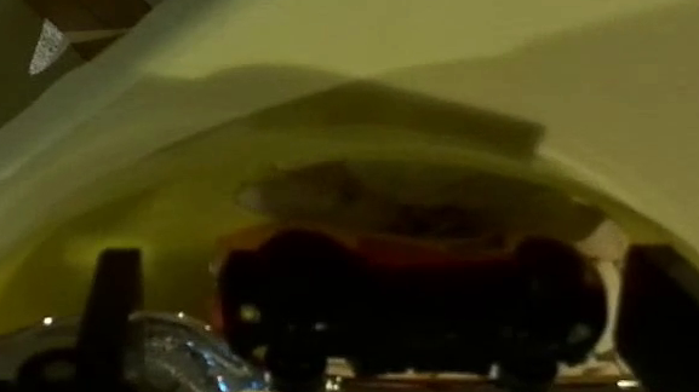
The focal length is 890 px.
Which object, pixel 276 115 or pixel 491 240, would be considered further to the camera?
pixel 491 240

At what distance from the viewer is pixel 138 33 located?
15.4cm

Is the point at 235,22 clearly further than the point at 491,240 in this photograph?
No

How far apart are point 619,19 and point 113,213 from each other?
3.83 inches

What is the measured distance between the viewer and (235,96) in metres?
0.16

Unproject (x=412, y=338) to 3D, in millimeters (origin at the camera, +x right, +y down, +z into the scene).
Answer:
(11, 27, 171)

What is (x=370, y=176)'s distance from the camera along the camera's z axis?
170 mm

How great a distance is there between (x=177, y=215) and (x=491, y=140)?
0.06 meters

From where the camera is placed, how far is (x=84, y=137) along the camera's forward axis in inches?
6.16

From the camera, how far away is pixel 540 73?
161 millimetres

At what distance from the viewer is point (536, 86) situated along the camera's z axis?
16.3 cm

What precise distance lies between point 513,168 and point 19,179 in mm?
93

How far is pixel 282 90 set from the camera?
0.513ft

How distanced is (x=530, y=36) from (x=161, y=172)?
0.07 meters

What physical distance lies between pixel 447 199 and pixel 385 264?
1.7cm

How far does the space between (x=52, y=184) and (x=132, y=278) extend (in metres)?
0.03

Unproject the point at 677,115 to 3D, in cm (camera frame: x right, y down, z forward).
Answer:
(5.8, -1.5, 17.0)

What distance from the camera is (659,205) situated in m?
0.18

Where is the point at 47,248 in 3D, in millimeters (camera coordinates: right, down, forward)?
(-61, 11, 173)

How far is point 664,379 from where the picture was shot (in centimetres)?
15.5

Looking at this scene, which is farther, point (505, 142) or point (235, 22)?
point (505, 142)
